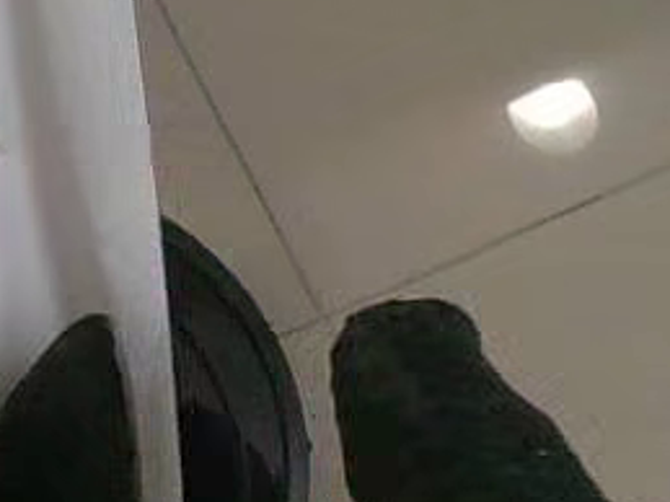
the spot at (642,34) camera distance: 0.888 m
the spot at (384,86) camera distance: 0.825 m
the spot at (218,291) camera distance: 0.496 m
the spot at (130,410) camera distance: 0.092 m
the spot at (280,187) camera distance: 0.780 m
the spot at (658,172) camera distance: 0.850 m
